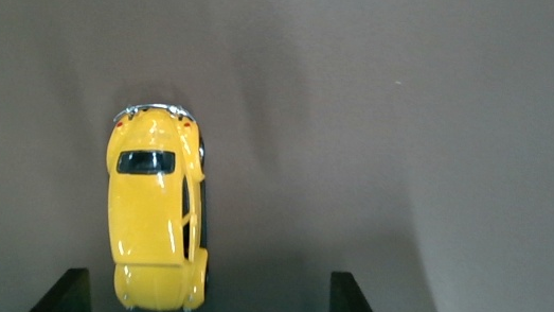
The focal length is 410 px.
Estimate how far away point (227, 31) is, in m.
0.204
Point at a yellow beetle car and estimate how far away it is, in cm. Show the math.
Pixel: (155, 150)
Edge pixels: (153, 104), (160, 310)
Size in pixels = √((160 - 153)² + (310 - 104)²) = 206 px
Physical size ≈ 10.0 cm
Distance from the camera = focal length × physical size / size in pixels = 410 × 10.0 / 206 = 19.9 cm
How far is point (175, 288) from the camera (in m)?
0.197
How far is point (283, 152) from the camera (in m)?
0.214
